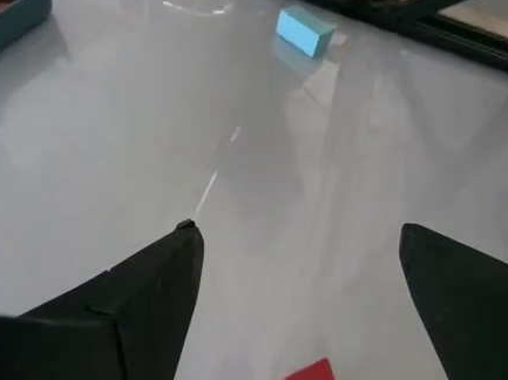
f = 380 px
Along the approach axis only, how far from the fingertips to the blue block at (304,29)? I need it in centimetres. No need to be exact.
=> approx. 38 cm
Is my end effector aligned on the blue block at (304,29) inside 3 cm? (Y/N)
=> N
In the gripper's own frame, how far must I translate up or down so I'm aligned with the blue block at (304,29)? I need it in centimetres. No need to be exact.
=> up by 6 cm
